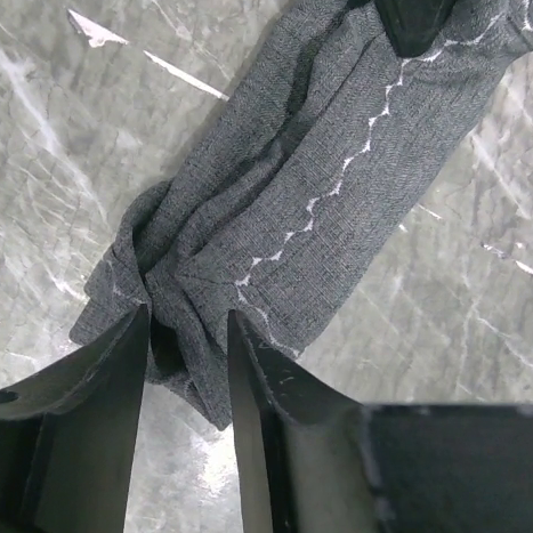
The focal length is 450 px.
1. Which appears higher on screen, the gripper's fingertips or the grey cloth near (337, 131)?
The grey cloth near (337, 131) is higher in the photo.
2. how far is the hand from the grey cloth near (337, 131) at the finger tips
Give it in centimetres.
The fingertips are 9.8cm from the grey cloth near (337, 131).
